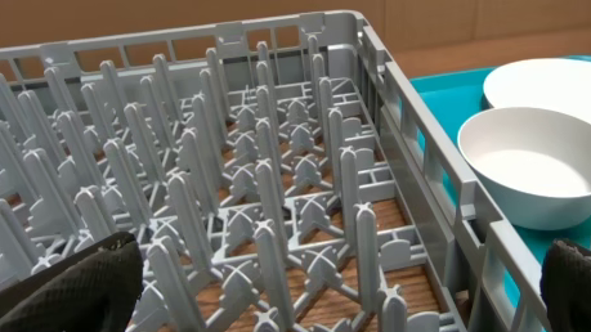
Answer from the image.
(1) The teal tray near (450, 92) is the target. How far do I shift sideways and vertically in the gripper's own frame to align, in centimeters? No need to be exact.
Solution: Right 13 centimeters and down 13 centimeters.
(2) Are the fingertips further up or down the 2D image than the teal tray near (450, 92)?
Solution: Down.
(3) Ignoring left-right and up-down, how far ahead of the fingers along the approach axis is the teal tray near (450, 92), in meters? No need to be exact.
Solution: 0.39 meters.
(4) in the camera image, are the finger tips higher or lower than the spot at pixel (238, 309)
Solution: Higher.
